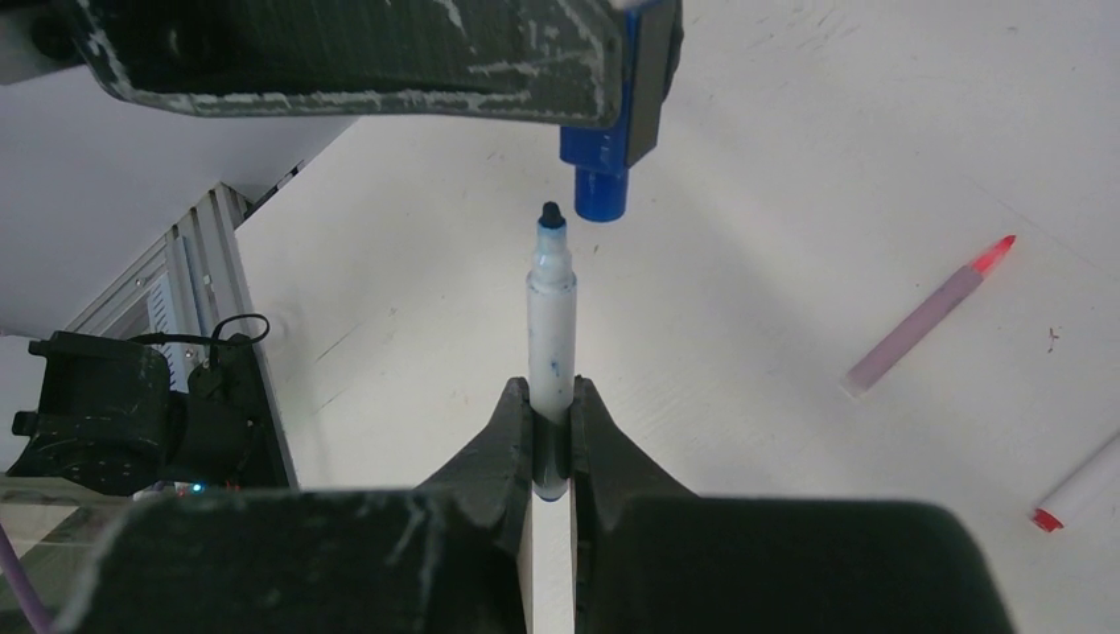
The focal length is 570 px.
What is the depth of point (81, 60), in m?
0.094
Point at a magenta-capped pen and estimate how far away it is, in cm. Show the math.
Location: (958, 287)
Edge pixels: (848, 389), (1013, 235)
Span in the image = √((1013 - 848)² + (389 - 235)²) = 226 px
True span ≈ 10.6 cm
Distance from the camera = focal length × true span / span in the image = 570 × 10.6 / 226 = 26.7 cm
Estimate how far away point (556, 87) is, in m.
0.075
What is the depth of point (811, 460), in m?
0.276
